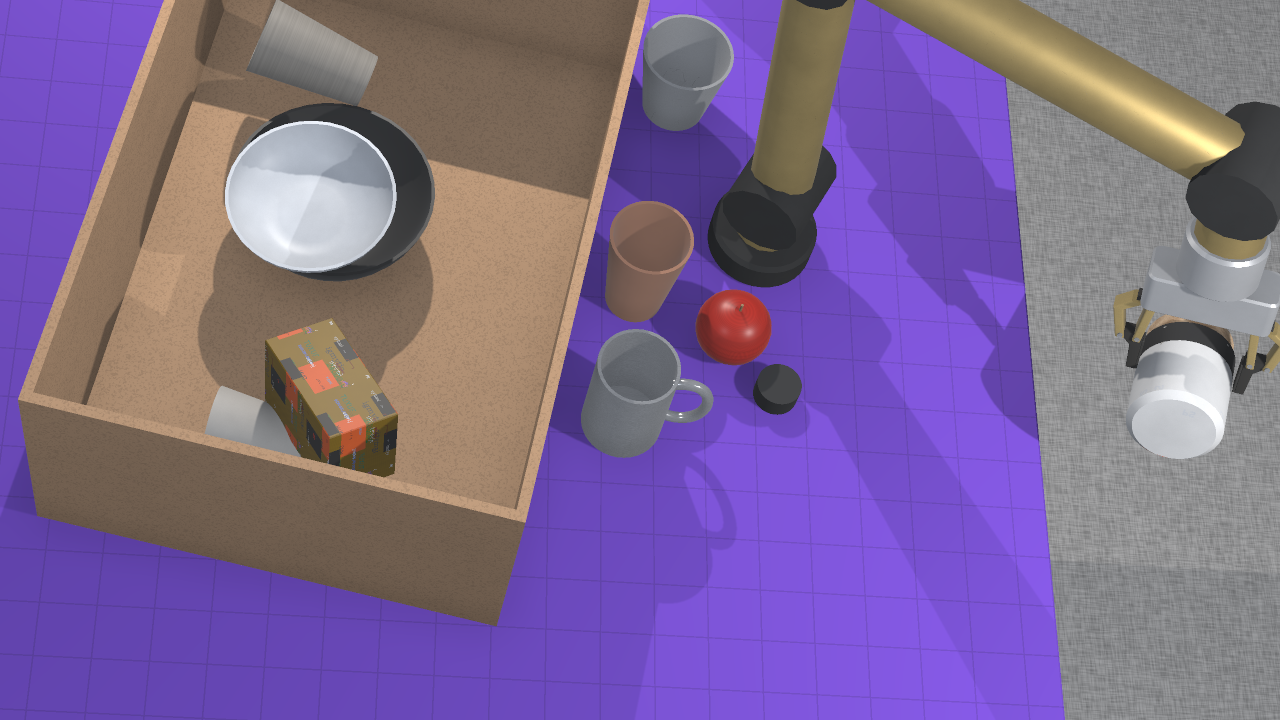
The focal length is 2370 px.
Query: Distance from the cup at (649, 249) to the box at (330, 400)? Answer in a sentence.
Result: The real-world distance between the box at (330, 400) and the cup at (649, 249) is approximately 38 cm.
Query: If you measured straight from the spot at pixel (563, 219) to the mug at (636, 378) with a ruler, what would you get? Answer in a sentence.
Result: The distance of the spot at pixel (563, 219) from the mug at (636, 378) is about 19 cm.
Query: what depth is the mug at (636, 378) at
Answer in a sentence.
Result: The range from the camera to the mug at (636, 378) is 213 cm.
Query: Judging from the image, how far is the spot at pixel (418, 412) from the spot at pixel (910, 183)? Answer in a sentence.
Result: The spot at pixel (910, 183) lies at a distance from the spot at pixel (418, 412) of about 55 cm.
Query: What's the depth to the box at (330, 400)? Answer in a sentence.
Result: In this image, the depth of the box at (330, 400) is roughly 194 cm.
